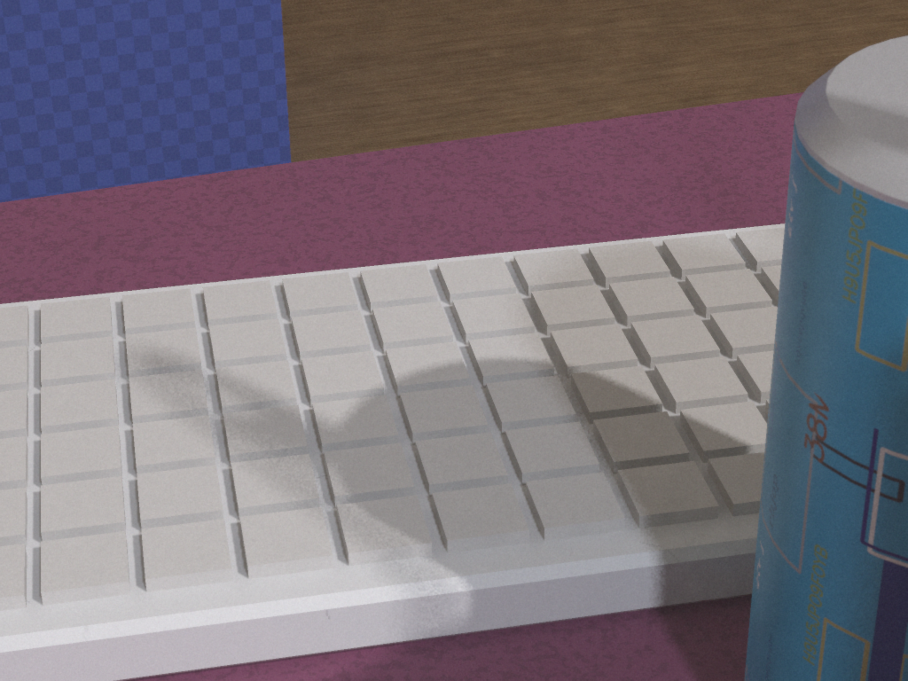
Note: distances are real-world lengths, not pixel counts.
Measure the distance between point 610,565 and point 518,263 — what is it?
11.5 centimetres

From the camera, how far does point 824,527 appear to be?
27.6cm

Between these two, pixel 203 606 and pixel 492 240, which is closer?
pixel 203 606

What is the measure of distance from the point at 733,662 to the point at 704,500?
33 mm

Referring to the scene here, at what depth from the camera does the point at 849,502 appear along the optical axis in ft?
0.883

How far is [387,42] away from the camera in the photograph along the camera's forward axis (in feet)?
9.010

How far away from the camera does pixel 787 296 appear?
10.76 inches

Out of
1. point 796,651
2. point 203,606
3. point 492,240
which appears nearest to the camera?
point 796,651

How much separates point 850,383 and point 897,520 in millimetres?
22

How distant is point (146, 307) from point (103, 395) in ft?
0.127

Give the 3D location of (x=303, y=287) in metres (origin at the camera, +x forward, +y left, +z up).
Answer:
(0.434, 0.036, 0.013)

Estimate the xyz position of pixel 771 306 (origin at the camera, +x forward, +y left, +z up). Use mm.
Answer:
(427, -74, 8)

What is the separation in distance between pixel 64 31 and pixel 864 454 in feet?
6.674

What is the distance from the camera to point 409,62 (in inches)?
105.29

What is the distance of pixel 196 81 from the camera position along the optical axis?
7.447 ft

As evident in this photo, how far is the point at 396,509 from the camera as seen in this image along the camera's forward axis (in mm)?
356

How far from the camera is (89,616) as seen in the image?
33.3 centimetres

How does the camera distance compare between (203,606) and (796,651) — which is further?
(203,606)

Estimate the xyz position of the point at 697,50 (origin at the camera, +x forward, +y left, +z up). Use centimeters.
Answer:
(270.0, -36.1, 42.9)

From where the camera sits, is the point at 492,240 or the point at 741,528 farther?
the point at 492,240

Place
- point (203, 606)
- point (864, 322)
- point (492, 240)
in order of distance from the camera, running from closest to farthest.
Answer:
point (864, 322) → point (203, 606) → point (492, 240)

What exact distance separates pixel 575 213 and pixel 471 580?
0.602 feet

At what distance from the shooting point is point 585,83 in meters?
2.596
